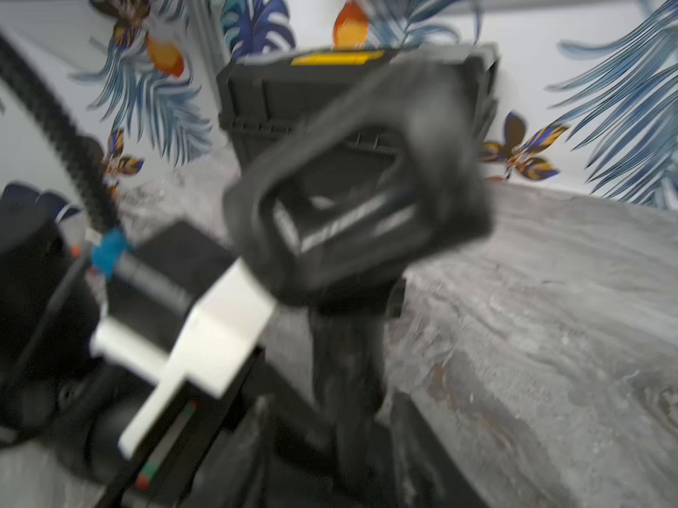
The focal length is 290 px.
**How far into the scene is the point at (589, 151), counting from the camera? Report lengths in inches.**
Depth: 17.1 in.

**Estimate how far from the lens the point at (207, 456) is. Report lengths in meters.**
Approximately 0.119 m.

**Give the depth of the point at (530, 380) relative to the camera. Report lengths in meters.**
0.238 m or so.

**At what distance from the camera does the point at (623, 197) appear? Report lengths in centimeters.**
44.2 cm.

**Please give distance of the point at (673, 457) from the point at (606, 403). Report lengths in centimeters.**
I'd say 3.8 cm.

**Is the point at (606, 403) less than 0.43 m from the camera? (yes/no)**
Yes

